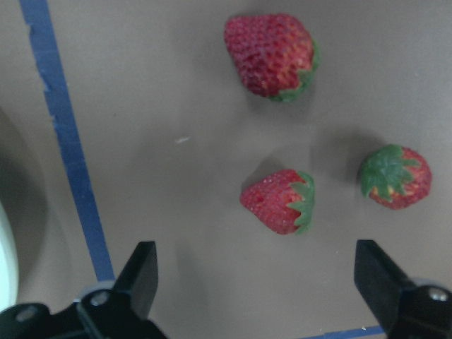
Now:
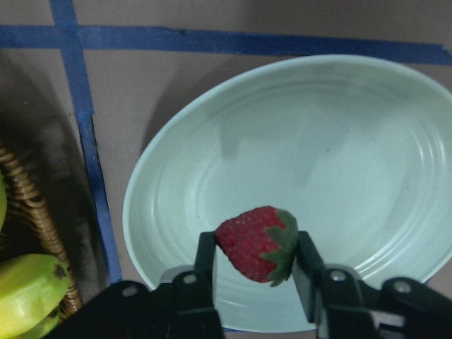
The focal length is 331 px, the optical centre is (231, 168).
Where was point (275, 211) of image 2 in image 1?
moved
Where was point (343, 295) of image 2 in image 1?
on the gripper
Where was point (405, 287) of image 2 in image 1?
on the gripper
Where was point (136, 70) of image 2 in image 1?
out of view
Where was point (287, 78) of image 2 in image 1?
out of view
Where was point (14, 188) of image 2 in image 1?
out of view
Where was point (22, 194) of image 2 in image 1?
out of view
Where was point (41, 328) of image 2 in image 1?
out of view
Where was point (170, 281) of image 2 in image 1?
on the gripper
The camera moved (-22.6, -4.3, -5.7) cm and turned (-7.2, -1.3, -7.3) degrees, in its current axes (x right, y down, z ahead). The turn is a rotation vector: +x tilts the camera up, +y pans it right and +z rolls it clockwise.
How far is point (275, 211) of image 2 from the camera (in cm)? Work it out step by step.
In image 1: it moved, so can't triangulate
Depth ≈ 13.2 cm
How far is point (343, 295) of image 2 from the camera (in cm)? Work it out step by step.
In image 1: it moves with the camera, so can't triangulate
Depth ≈ 9.9 cm
